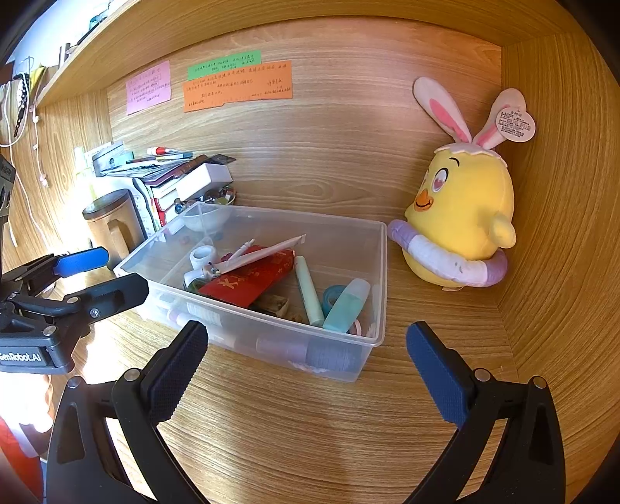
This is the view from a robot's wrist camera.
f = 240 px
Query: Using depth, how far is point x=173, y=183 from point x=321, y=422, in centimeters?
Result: 39.7 centimeters.
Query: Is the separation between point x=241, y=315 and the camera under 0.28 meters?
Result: Yes.
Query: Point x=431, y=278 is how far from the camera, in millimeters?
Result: 243 millimeters.
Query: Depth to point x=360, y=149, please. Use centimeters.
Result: 32.5 centimeters.
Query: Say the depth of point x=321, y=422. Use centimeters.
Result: 15.6 centimeters.
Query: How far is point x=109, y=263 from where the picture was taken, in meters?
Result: 0.292 meters.
